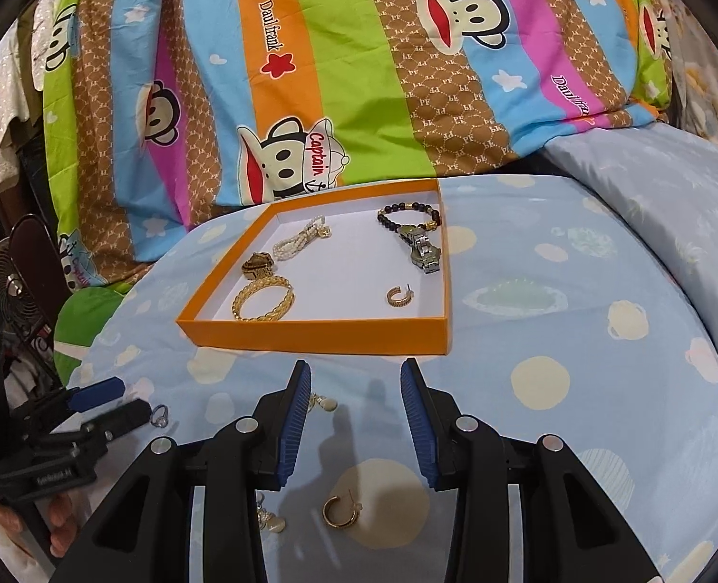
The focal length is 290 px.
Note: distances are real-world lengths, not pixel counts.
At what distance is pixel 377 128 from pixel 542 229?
348 mm

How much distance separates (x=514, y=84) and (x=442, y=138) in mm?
204

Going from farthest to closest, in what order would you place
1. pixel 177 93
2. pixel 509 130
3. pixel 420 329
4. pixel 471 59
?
pixel 177 93
pixel 471 59
pixel 509 130
pixel 420 329

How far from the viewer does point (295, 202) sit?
348mm

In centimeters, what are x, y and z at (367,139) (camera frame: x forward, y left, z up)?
(46.5, -1.5, 26.5)

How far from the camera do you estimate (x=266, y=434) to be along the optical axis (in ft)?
0.24

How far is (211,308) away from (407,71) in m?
0.50

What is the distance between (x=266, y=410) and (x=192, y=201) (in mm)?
630

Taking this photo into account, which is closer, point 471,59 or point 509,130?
point 509,130

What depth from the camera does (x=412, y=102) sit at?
419mm

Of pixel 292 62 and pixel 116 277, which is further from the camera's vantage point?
pixel 116 277

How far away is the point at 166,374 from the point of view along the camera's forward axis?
209 millimetres

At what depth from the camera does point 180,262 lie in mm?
374

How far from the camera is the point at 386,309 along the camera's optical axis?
20.9 cm

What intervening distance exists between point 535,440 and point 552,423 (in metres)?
0.01

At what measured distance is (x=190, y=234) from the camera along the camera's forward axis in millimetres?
469

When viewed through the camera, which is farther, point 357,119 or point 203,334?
point 357,119

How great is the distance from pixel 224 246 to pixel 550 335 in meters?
0.37

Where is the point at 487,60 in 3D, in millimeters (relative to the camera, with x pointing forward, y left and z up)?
(386, -243, 437)

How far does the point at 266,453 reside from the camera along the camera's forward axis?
0.07 meters

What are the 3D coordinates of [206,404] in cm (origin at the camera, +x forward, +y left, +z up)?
(17.8, 10.8, -8.0)

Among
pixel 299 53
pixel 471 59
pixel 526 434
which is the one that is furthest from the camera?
pixel 299 53

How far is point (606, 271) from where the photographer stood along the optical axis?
0.570 ft
